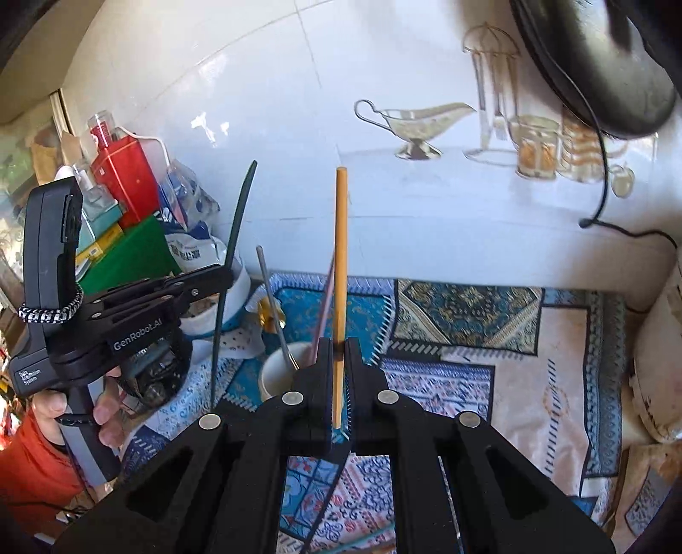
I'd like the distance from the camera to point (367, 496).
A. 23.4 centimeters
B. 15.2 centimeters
A
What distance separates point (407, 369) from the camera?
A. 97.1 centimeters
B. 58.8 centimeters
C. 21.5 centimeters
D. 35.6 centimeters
D
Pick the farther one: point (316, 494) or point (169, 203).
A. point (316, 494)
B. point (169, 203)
B
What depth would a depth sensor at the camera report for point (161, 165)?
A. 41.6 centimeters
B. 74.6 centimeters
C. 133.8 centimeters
A
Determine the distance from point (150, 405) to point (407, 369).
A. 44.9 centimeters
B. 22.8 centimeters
A
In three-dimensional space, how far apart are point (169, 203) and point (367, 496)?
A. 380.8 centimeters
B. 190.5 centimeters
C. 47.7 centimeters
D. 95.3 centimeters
C
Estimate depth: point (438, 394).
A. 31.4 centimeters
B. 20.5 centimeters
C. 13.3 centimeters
A
